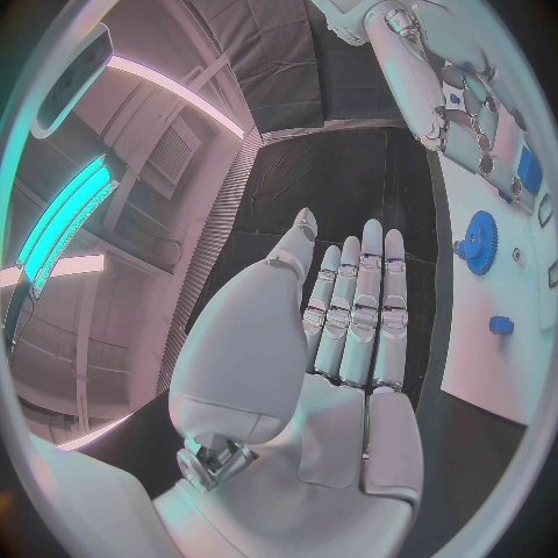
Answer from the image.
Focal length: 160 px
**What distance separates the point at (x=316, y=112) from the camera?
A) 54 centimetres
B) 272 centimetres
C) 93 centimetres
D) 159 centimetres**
C) 93 centimetres

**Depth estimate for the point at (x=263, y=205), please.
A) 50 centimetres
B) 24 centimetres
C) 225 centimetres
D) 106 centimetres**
D) 106 centimetres

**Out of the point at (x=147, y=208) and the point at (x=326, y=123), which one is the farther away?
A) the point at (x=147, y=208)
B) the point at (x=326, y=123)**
A) the point at (x=147, y=208)

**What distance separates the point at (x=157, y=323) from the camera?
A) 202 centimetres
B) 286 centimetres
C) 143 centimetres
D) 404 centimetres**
C) 143 centimetres

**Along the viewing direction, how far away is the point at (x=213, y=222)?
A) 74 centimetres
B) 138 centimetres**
B) 138 centimetres

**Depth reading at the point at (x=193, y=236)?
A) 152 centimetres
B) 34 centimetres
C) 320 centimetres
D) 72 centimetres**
A) 152 centimetres

